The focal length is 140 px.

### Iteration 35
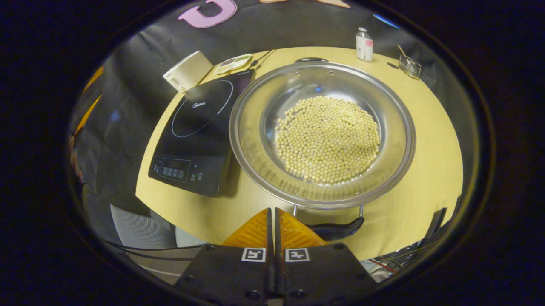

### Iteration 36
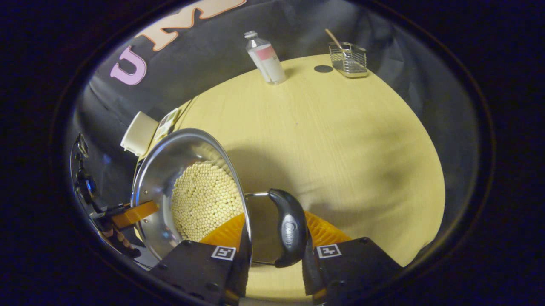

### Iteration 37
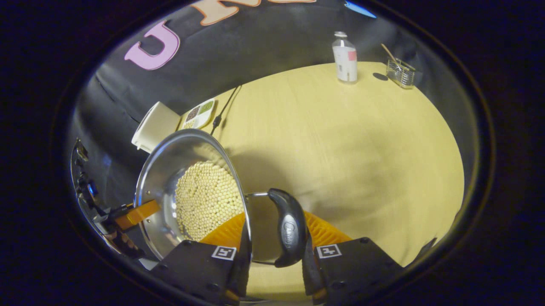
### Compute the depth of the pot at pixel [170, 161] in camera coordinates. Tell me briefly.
About 21.3cm.

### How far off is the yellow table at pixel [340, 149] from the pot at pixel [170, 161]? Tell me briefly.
Around 33.1cm, point to point.

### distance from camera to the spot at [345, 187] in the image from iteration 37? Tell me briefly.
About 20.7cm from the camera.

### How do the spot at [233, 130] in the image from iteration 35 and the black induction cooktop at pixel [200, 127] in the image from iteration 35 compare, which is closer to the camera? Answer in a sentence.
The spot at [233, 130] in the image from iteration 35 is the nearer one.

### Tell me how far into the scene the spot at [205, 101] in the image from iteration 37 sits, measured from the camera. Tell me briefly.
Approximately 47.7cm.

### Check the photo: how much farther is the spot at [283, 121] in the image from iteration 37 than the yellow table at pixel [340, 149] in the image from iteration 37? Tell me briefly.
About 7.8cm further away.

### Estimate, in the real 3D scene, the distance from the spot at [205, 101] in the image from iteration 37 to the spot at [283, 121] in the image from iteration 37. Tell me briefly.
38.0cm or so.

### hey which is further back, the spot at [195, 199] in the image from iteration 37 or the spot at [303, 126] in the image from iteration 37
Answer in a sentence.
The spot at [303, 126] in the image from iteration 37 is deeper.

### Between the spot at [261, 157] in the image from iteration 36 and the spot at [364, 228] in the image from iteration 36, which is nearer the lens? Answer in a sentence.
The spot at [364, 228] in the image from iteration 36 is nearer.

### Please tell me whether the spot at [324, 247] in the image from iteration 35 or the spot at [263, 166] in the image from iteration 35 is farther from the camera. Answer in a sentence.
The spot at [263, 166] in the image from iteration 35 sits farther back.

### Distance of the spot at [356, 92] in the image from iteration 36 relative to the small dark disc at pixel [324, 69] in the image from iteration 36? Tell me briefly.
Best guess: 15.4cm.

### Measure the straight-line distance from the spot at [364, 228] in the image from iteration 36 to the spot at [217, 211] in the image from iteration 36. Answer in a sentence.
I get 22.1cm.

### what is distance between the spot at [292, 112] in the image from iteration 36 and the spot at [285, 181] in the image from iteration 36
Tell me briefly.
Around 16.2cm, point to point.

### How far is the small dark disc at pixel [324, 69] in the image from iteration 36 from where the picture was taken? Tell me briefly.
Depth: 31.1cm.

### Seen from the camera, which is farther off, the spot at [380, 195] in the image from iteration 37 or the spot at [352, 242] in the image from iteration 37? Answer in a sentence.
My answer is the spot at [380, 195] in the image from iteration 37.

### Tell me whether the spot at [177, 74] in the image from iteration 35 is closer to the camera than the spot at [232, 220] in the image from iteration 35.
no

